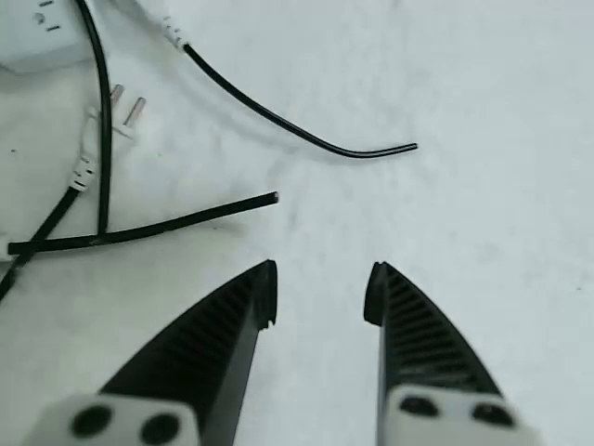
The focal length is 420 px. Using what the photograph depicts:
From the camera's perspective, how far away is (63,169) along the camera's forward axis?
0.675ft

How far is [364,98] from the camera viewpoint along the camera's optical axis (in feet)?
0.697

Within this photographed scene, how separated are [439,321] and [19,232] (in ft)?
0.641

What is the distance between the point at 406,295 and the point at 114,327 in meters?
0.148

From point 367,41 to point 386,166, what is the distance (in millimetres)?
65

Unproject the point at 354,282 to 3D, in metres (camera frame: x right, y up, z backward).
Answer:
(0.030, -0.032, -0.205)

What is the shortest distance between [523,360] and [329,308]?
98 mm

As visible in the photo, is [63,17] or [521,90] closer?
[63,17]

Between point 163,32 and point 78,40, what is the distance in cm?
3.8

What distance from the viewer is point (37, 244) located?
7.74 inches

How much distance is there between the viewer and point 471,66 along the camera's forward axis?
0.216 meters

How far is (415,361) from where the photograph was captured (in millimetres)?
90

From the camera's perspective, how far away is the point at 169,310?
20.3 cm

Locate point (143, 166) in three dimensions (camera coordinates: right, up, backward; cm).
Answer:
(-7.3, 2.5, -20.7)

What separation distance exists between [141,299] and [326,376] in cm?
9.6

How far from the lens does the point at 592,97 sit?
21.7 centimetres

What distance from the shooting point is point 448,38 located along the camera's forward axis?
8.52 inches

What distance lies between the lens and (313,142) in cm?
20.6

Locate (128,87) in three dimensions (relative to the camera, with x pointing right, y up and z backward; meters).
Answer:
(-0.081, 0.064, -0.209)
